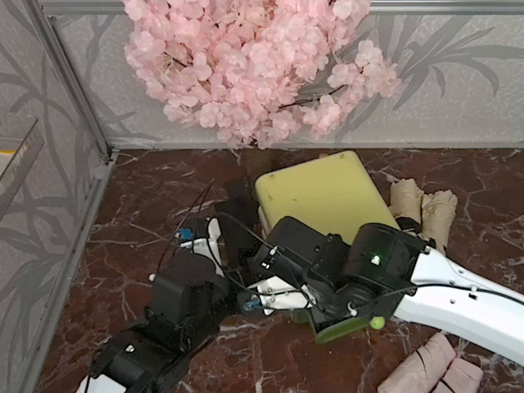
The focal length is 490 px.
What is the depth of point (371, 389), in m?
0.858
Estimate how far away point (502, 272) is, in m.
1.009
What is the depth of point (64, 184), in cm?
110.1
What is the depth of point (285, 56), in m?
0.690
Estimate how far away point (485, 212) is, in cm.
111.0
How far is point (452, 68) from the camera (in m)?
1.113
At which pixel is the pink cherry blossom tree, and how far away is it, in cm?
(254, 21), 71.5 cm
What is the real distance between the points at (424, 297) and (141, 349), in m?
0.317
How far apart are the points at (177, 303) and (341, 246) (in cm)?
19.3
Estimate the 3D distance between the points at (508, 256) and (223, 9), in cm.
74.5
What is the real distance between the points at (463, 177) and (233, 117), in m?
0.624
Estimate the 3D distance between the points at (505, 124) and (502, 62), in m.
0.190
